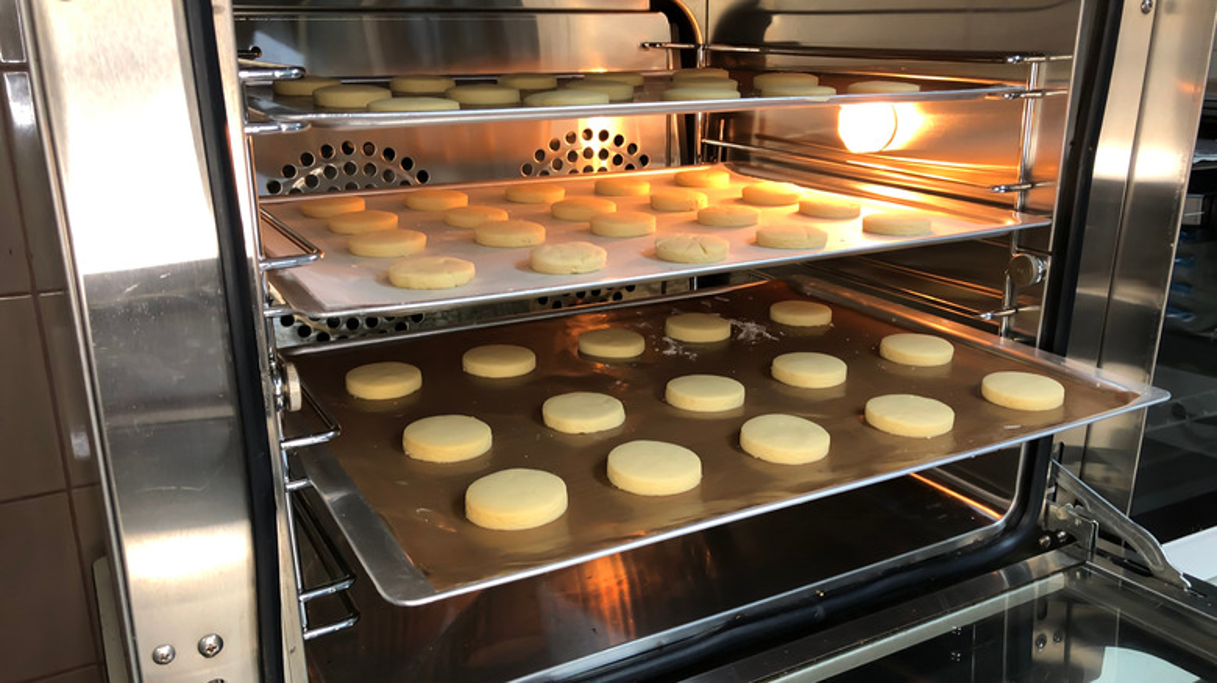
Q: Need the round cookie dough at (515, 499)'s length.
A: 5 cm
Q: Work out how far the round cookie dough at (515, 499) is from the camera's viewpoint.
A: 66 cm
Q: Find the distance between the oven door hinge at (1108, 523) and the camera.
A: 81 cm
